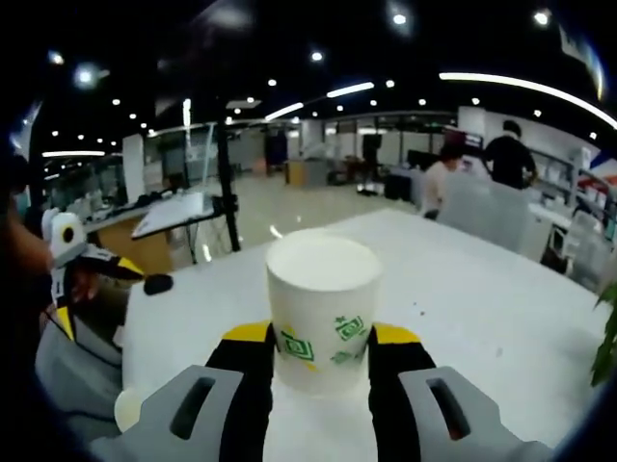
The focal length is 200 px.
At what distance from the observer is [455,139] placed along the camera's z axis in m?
2.03

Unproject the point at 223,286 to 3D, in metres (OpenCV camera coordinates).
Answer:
(-0.235, 0.129, 0.455)

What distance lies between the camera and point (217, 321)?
34.6cm

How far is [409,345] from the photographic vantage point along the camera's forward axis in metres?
0.08

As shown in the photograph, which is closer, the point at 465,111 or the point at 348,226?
the point at 348,226

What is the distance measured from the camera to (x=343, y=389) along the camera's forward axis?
0.304 ft

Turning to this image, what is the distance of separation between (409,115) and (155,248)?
607.3 centimetres

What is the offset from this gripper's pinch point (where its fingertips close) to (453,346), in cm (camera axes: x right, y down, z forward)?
(23.5, 15.1, 14.4)

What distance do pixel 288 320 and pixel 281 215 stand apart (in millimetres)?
3580

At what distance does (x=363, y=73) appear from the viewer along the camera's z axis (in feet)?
10.39

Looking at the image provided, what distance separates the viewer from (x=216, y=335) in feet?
1.03

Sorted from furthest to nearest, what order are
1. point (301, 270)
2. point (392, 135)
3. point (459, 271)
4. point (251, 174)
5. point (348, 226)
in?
point (251, 174), point (392, 135), point (348, 226), point (459, 271), point (301, 270)

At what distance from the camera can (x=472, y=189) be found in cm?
72.7

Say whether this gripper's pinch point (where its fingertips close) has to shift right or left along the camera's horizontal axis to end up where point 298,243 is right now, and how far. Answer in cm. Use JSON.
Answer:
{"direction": "left", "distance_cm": 2.1}

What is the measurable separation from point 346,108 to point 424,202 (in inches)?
186.79

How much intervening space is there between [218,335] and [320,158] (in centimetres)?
571.1

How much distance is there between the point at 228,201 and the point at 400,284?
23.84 inches

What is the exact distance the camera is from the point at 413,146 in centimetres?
483.6

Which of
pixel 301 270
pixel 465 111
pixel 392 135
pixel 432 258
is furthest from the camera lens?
pixel 392 135

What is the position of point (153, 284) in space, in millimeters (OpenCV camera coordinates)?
(-433, 132, 396)

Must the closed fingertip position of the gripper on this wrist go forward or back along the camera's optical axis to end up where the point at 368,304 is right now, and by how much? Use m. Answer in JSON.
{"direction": "back", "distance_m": 0.048}

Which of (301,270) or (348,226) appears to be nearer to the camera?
(301,270)

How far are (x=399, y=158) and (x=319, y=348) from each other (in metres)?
6.00

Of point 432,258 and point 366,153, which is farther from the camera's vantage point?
point 366,153

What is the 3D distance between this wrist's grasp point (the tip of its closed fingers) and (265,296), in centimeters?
33.8

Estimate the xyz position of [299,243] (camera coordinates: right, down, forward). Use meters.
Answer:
(-0.009, 0.005, 0.094)

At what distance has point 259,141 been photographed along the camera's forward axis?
561.6 cm
